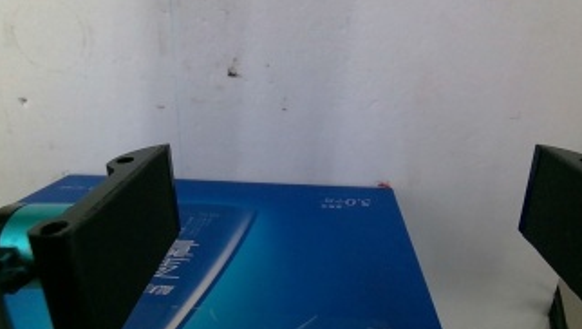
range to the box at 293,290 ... 18cm.
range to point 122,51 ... 27cm.
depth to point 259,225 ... 23cm.
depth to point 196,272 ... 19cm.
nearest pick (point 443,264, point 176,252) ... Point 176,252.
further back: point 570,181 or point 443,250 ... Point 443,250.
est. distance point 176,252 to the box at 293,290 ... 7cm.
